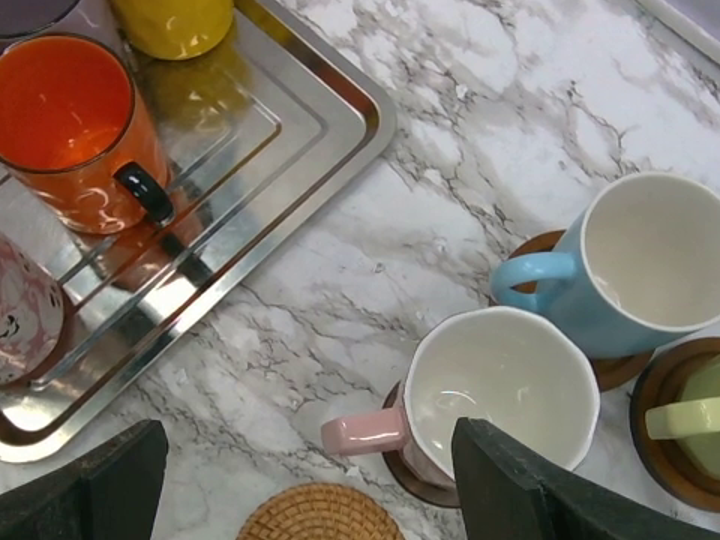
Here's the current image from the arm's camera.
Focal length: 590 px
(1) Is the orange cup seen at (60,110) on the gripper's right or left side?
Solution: Left
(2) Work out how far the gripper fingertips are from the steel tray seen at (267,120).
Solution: 12.8 inches
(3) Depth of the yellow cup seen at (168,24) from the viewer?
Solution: 15.2 inches
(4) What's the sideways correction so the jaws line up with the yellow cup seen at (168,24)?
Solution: Left 3.9 inches
